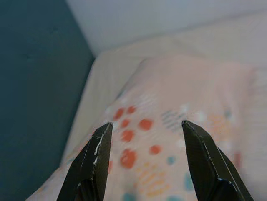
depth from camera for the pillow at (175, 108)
36.2 cm

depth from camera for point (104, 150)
9.2 cm

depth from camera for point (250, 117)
44.1 cm

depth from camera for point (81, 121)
62.6 cm

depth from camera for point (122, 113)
39.9 cm

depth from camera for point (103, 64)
85.2 cm

